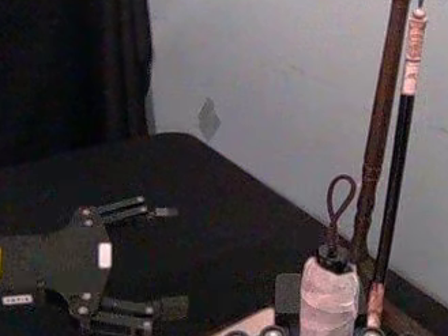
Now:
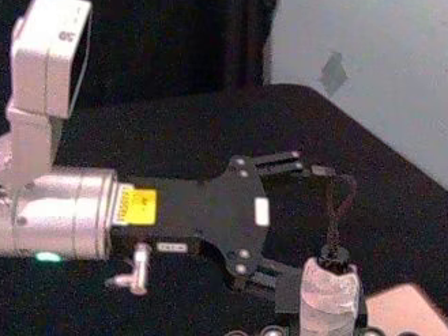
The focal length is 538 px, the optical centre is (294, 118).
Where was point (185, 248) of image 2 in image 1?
[31, 298]
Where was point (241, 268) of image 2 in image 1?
[83, 310]
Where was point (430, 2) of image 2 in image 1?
[279, 48]
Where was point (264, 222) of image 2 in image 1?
[107, 264]
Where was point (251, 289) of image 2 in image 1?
[96, 328]
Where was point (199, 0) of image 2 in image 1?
[74, 59]
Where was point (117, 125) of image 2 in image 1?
out of view
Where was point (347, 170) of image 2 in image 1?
[221, 209]
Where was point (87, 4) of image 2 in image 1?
out of view
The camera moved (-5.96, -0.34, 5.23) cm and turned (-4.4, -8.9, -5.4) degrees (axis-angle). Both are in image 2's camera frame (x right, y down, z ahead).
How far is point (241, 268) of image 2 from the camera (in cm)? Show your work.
Same point in image 1: (83, 310)
Lens distortion: small
With the camera's turn undone = (83, 310) rotated by (4.4, 8.9, 5.4) degrees = (164, 241)
Disparity in x = 164 - 241 = -77 px
Pixels from centre = 164 - 294 = -130 px
Depth = (focal length * move right - pixels from centre * move ahead) / disparity = (538 * (-5.96) - (-130) * 5.23) / (-77) = (-3206.48 - (-679.9)) / (-77) = -2526.58 / (-77) = 32.8 cm
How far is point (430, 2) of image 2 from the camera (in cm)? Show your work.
Same point in image 1: (279, 48)
Lens distortion: small
With the camera's turn undone = (279, 48) rotated by (4.4, 8.9, 5.4) degrees = (372, 8)
Disparity in x = 372 - 430 = -58 px
Pixels from centre = 372 - 294 = 78 px
Depth = (focal length * move right - pixels from centre * move ahead) / disparity = (538 * (-5.96) - 78 * 5.23) / (-58) = (-3206.48 - 407.94) / (-58) = -3614.42 / (-58) = 62.3 cm
